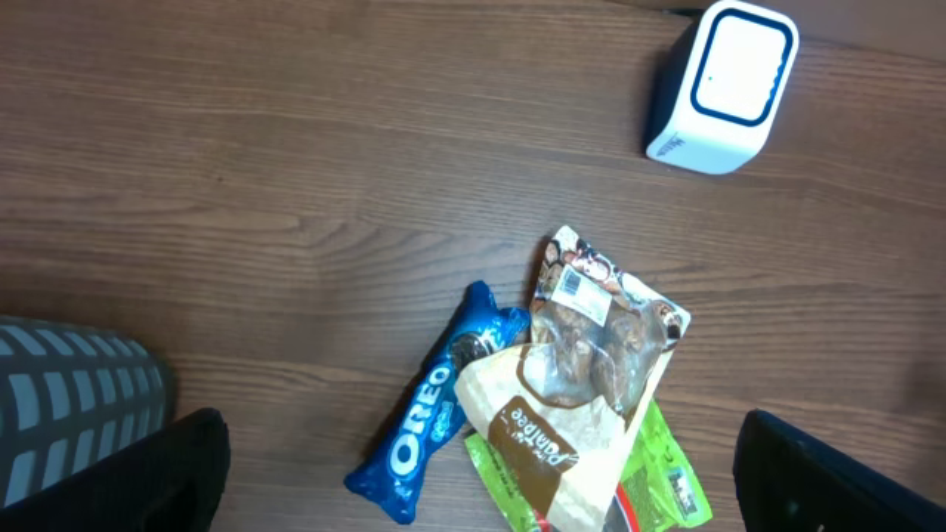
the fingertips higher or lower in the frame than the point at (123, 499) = higher
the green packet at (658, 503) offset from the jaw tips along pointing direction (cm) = 20.4
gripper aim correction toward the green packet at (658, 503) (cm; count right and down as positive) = 15.5, 28.4
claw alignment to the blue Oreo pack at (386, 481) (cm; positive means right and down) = -6.7, 23.2
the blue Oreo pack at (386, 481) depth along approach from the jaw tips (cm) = 18.3
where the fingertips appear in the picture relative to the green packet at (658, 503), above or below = above
